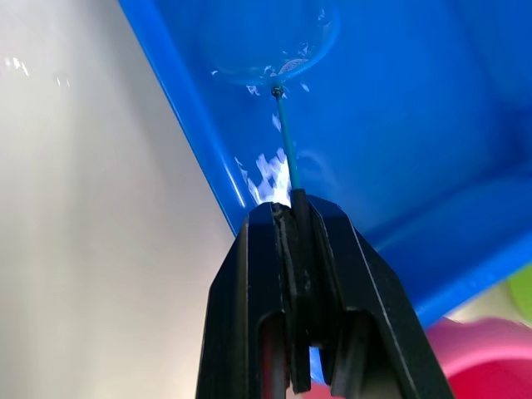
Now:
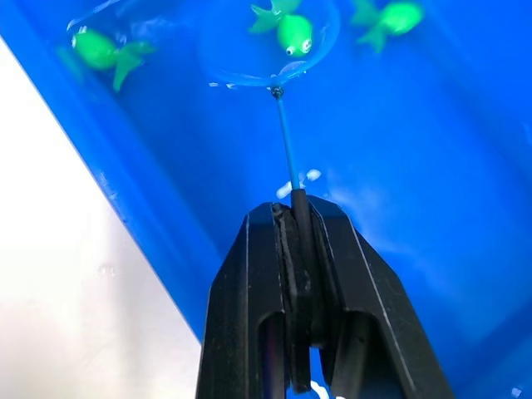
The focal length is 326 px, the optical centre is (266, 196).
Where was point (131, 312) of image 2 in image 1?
[100, 109]
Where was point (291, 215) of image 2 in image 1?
on the gripper
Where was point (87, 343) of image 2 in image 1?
[52, 131]
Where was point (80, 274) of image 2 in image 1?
[49, 65]
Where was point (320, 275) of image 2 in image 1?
on the gripper
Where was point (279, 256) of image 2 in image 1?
on the gripper
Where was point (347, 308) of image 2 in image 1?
on the gripper
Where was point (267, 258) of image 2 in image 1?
on the gripper
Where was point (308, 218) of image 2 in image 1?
on the gripper
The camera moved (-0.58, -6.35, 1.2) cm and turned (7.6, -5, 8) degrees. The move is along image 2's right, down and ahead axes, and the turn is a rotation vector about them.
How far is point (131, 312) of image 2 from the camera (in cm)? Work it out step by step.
In image 1: (100, 109)
Lens distortion: small
Without the rotation = (100, 109) rotated by (-7.6, 5, -8) degrees = (131, 177)
Parallax in y = 177 − 312 = -135 px
Pixels from centre = 177 − 196 = -19 px
Depth = (focal length × move down − pixels from centre × move ahead) / parallax = (326 × (-6.35) − (-19) × 1.2) / (-135) = (-2070.1 − (-22.8)) / (-135) = -2047.3 / (-135) = 15.2 cm
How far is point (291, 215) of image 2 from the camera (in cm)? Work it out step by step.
In image 1: it moves with the camera, so can't triangulate
Estimated depth ≈ 8.5 cm
